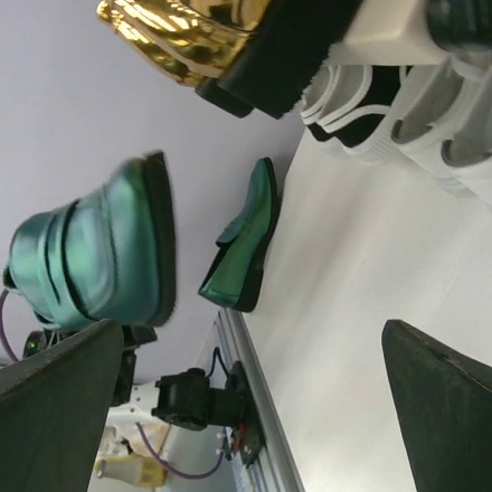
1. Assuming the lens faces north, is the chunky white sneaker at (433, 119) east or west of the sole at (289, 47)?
East.
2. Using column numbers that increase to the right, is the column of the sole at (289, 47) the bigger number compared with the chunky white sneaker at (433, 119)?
No.
